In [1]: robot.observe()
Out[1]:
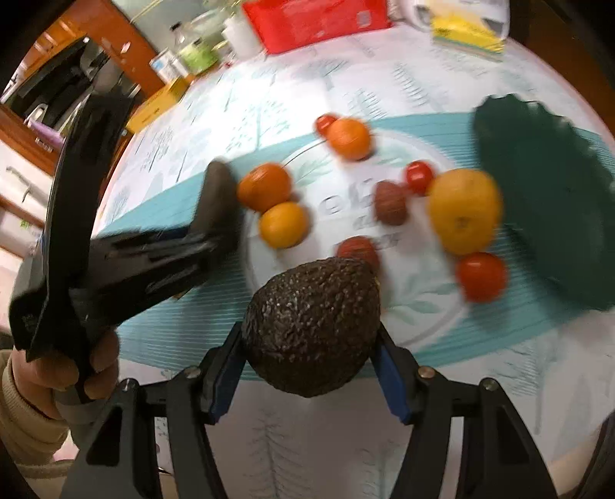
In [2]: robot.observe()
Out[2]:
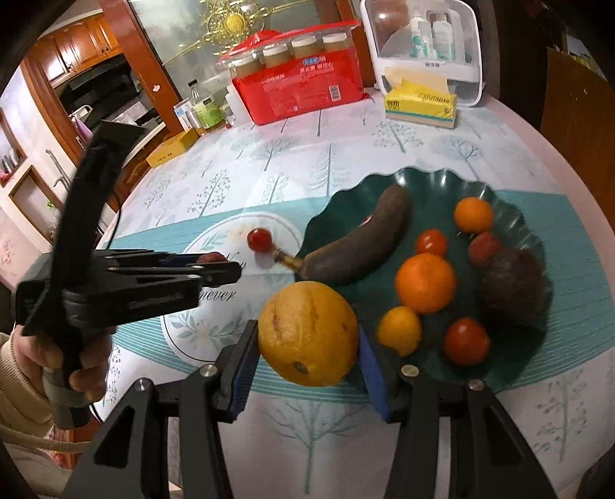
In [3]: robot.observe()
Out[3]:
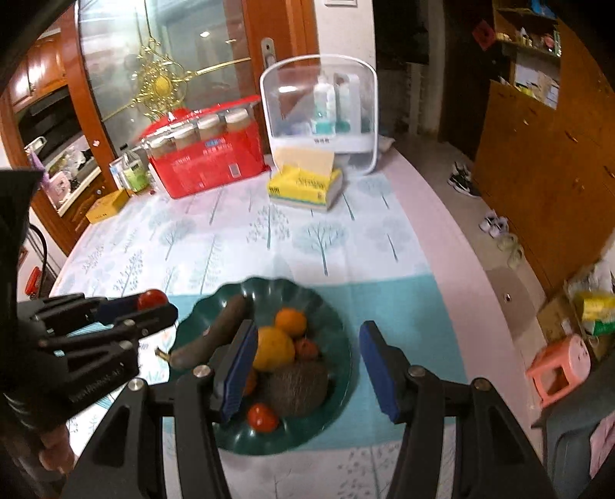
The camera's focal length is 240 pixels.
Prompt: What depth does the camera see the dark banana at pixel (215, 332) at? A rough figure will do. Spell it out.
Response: two hundred seventy-three millimetres

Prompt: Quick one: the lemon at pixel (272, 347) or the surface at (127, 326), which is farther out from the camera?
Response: the lemon at pixel (272, 347)

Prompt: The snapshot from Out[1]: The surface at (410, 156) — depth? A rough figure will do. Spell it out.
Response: one hundred seventy-eight millimetres

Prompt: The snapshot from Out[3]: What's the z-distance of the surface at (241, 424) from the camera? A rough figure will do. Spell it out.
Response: two hundred twenty-one millimetres

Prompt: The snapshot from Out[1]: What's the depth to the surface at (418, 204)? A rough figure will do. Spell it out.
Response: one hundred sixty-three millimetres

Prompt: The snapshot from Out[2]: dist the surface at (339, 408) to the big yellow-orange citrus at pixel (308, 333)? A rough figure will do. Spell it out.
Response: ninety-eight millimetres

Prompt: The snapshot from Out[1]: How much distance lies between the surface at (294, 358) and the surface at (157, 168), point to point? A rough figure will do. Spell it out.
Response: three hundred eighty-nine millimetres

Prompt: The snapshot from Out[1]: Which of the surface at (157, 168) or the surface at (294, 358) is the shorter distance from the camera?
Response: the surface at (294, 358)

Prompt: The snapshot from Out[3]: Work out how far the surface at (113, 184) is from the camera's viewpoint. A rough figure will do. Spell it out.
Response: six hundred fifty-two millimetres

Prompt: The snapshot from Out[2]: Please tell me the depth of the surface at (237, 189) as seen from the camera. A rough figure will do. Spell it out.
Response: three hundred fifty-seven millimetres

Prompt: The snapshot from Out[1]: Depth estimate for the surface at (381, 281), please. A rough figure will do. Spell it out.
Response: one hundred fifty-five millimetres

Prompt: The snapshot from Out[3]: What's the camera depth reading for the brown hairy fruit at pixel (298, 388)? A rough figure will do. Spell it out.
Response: two hundred seven millimetres

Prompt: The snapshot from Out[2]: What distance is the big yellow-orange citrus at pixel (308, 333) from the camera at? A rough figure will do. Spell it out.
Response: one hundred millimetres

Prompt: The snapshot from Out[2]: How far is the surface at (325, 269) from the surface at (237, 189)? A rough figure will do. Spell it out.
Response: two hundred fifty millimetres

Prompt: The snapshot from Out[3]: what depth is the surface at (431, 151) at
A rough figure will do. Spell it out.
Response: two thousand one hundred ninety-seven millimetres

